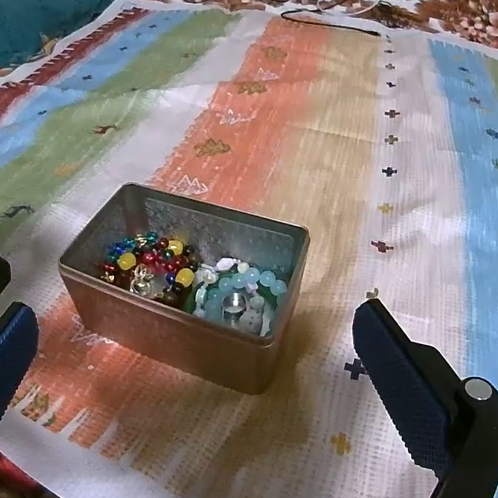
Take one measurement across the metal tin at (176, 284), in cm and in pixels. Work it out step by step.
Real size ≈ 11.3 cm
Opposite edges: (154, 358), (201, 202)
Apparent size = √((201 − 154)² + (358 − 202)²) = 163 px
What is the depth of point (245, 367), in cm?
21.3
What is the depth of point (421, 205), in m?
0.342
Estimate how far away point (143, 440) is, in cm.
20.3
